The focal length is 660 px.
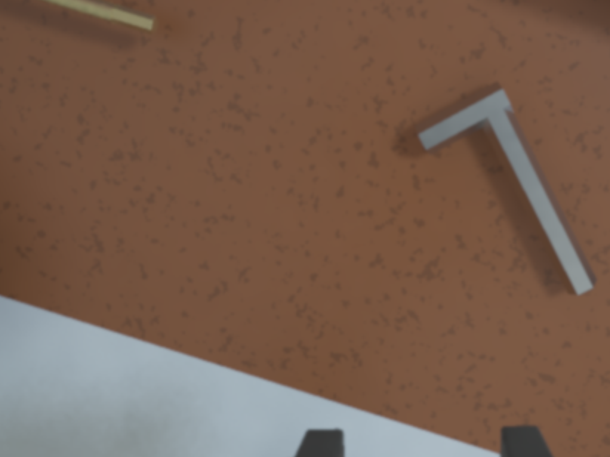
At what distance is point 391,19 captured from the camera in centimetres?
17.3

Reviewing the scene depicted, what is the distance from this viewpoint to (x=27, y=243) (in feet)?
0.680

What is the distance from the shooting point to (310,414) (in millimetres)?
204

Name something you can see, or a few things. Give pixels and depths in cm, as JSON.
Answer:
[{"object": "hex key", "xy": [520, 173], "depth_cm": 16.8}]

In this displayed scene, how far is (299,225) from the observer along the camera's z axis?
19.1cm

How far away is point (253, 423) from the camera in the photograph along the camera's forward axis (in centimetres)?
20.8

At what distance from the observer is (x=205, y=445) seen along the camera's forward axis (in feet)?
0.699
